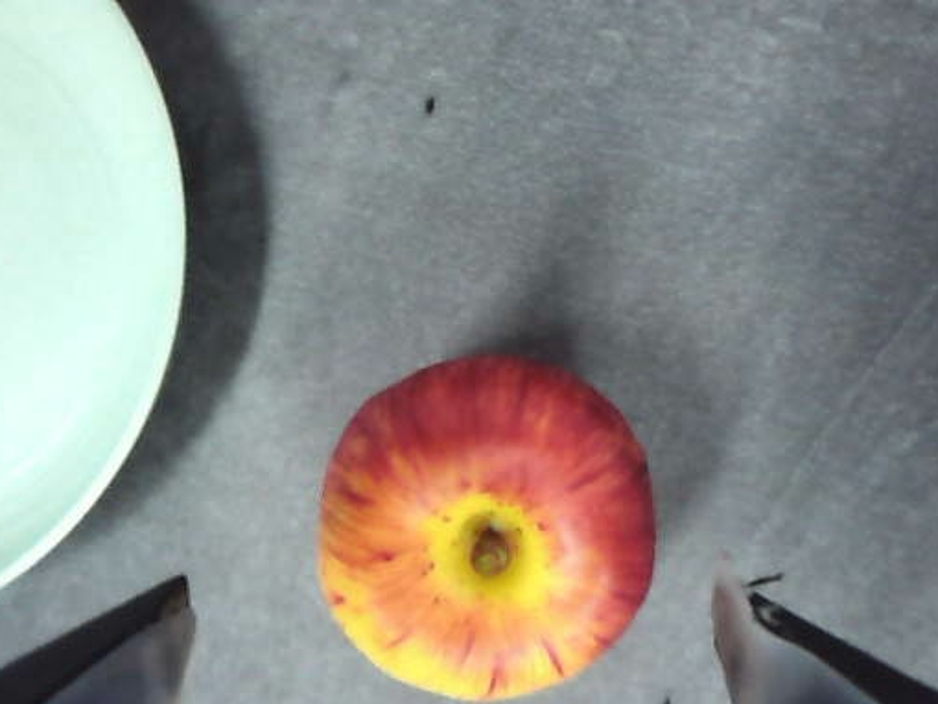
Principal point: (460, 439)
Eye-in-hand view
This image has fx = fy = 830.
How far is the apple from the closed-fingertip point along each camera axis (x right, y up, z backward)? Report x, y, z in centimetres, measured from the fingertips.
(0.5, 1.1, -2.1)
